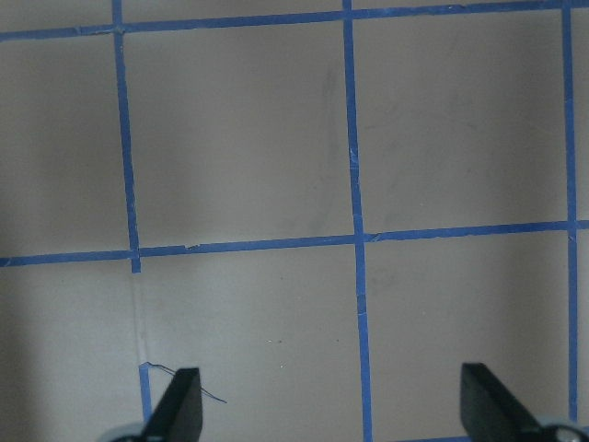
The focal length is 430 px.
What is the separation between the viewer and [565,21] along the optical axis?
458 mm

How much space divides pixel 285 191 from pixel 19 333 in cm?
33.3

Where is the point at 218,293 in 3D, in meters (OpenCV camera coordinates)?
(-0.086, 0.080, 0.473)

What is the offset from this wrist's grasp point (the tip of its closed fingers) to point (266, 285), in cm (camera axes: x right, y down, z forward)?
(-4.5, 1.4, 31.3)

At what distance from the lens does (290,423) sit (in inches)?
19.10

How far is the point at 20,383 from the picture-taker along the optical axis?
1.559 ft

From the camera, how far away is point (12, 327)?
47.0 cm

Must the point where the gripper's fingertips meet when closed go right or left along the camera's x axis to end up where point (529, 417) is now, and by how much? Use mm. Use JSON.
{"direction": "right", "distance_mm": 49}

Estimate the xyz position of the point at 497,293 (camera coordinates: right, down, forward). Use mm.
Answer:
(225, 81, 479)

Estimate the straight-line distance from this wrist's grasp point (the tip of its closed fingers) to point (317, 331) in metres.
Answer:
0.325

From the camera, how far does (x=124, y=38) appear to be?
1.479 feet

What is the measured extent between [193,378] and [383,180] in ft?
1.200

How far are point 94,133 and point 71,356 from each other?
24.7 cm

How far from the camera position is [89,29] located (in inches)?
17.69

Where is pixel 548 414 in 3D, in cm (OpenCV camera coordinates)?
(29.0, 22.3, 49.0)

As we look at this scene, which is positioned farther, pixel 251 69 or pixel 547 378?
pixel 547 378

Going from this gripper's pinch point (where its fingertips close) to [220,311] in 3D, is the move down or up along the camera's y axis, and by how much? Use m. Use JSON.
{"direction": "down", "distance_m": 0.043}

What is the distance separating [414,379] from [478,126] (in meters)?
0.290

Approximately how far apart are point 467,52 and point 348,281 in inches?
10.97

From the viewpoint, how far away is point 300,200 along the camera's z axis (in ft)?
1.533

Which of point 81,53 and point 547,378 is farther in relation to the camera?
point 547,378

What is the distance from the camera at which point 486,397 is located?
4.90 inches

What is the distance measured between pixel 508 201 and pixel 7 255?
55.2 cm

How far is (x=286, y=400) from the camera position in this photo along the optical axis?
1.585 feet
